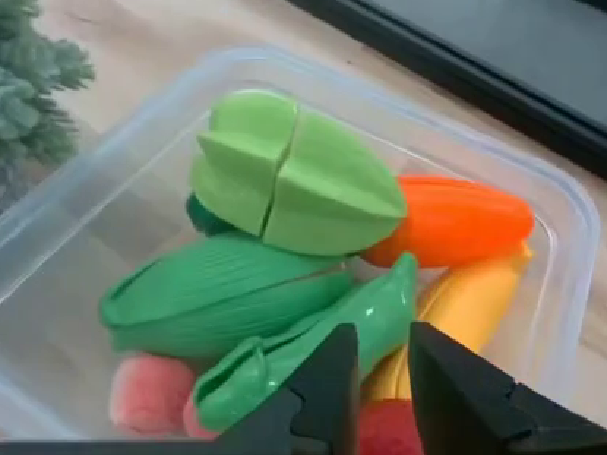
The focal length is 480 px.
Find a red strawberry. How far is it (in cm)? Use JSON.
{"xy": [389, 454], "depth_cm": 13.8}
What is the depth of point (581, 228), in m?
0.174
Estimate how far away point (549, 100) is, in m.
0.302
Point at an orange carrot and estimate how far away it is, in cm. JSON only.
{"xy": [462, 226], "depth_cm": 17.6}
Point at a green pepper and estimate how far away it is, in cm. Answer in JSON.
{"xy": [285, 177], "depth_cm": 15.6}
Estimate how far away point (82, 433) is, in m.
0.175
